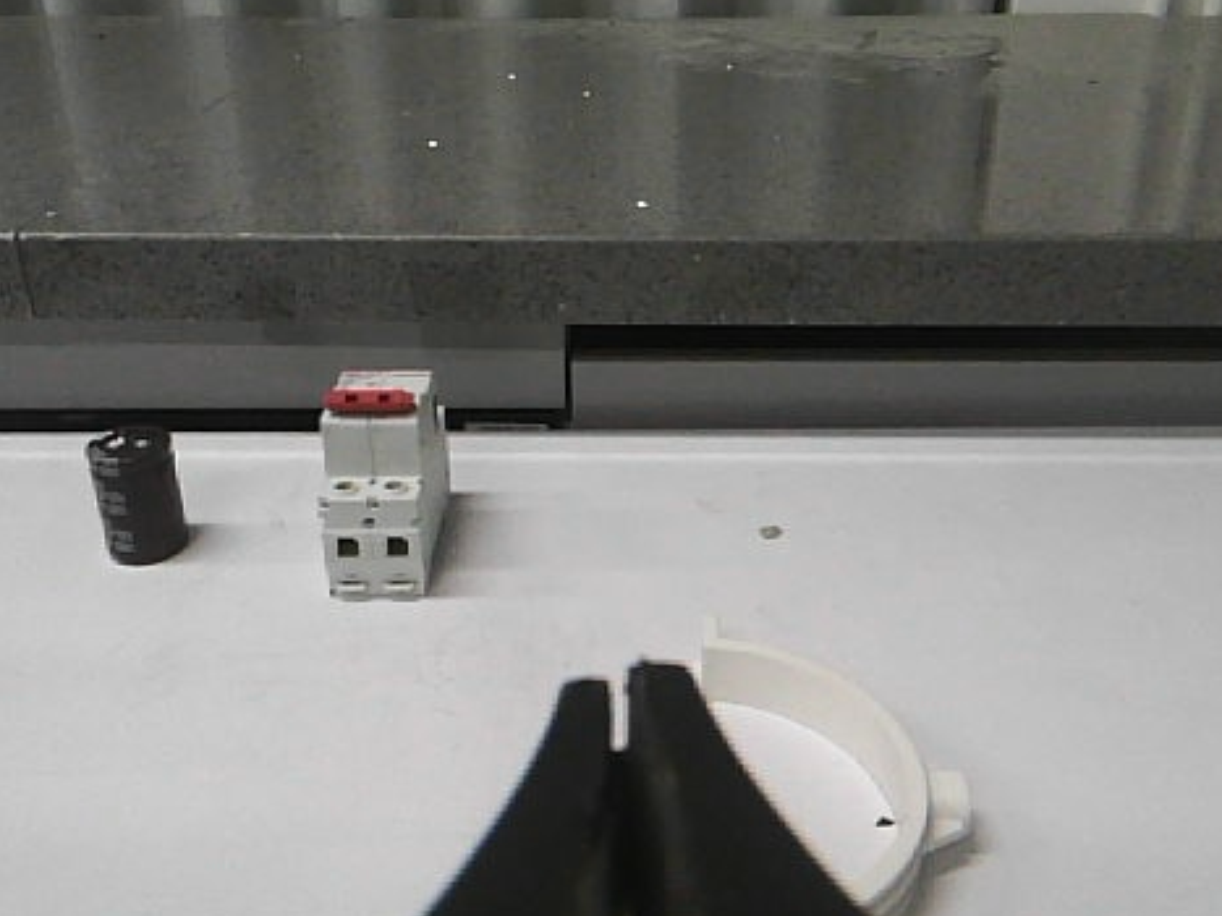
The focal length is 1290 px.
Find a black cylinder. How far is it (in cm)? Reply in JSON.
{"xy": [132, 461], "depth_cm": 47.5}
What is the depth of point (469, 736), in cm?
40.2
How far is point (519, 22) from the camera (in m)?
1.045
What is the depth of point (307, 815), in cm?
37.2
